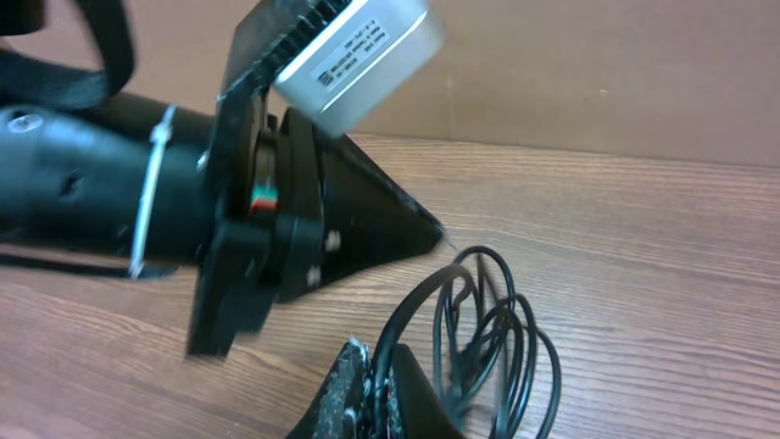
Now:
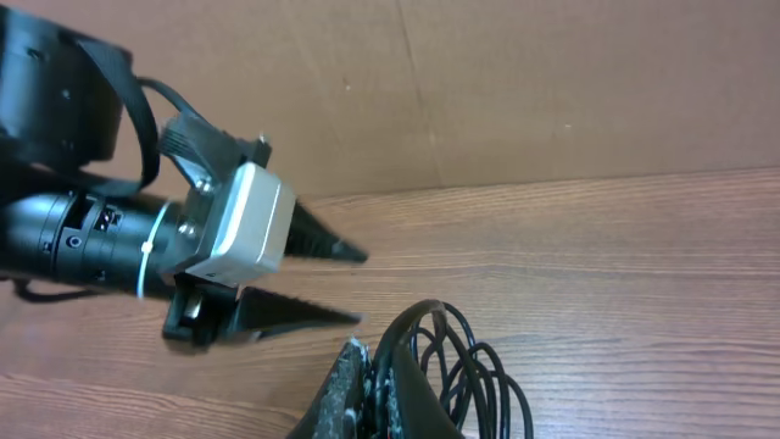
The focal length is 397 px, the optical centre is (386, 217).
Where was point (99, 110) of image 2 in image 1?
moved
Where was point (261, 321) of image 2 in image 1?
moved
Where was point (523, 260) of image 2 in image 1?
[525, 231]
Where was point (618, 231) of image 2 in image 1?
[632, 215]
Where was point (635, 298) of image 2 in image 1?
[637, 288]
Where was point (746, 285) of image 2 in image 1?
[756, 293]
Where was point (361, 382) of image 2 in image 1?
on the gripper
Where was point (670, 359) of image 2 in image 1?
[662, 356]
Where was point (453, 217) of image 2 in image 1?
[458, 174]
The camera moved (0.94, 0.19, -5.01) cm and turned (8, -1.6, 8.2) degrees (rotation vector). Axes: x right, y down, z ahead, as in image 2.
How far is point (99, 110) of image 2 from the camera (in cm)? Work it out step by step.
In image 1: it moved, so can't triangulate
Depth by eye: about 19.0 cm
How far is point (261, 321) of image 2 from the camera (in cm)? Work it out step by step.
In image 1: it moved, so can't triangulate
Depth by eye: about 20.2 cm
